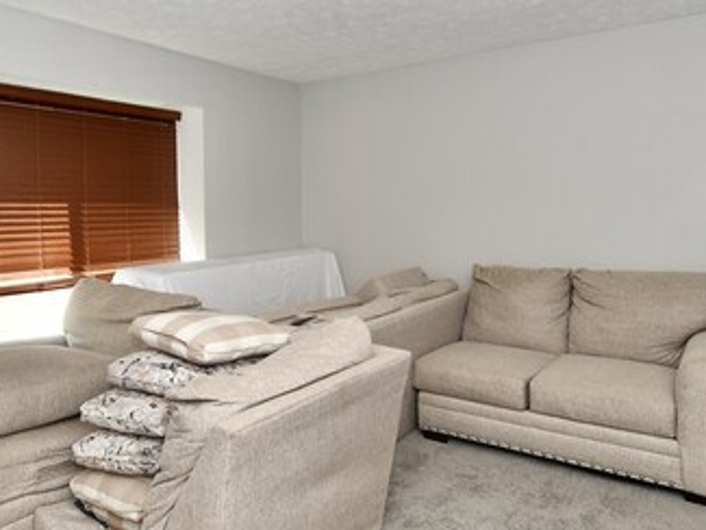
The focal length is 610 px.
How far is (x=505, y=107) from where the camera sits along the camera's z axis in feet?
13.6

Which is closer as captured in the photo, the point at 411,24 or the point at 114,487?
the point at 114,487

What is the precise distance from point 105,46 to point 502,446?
3.17 meters

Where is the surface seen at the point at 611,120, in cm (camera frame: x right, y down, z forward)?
(160, -91, 378)

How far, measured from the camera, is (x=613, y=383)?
3044mm

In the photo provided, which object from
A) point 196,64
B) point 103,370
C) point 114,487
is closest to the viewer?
point 114,487

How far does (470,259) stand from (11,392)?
303 cm

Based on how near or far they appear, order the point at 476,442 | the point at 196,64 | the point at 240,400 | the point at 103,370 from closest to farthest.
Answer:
the point at 240,400, the point at 103,370, the point at 476,442, the point at 196,64

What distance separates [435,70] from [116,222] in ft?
8.20

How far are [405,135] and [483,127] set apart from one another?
2.06ft

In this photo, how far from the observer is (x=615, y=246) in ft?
12.6

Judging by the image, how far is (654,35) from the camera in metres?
3.59

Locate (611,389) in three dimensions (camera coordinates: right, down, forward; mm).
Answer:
(1210, 574, 2978)

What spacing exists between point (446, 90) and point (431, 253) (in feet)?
3.94

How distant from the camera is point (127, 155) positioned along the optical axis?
159 inches

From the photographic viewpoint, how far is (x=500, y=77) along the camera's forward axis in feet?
13.6

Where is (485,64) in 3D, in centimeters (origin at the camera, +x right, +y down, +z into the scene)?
(92, -141, 421)

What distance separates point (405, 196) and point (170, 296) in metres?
2.08

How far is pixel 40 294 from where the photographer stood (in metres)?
3.56

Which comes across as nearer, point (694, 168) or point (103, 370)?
point (103, 370)

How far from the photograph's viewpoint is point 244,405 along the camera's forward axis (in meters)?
1.67

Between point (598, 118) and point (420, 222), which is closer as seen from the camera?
point (598, 118)

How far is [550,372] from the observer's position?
127 inches
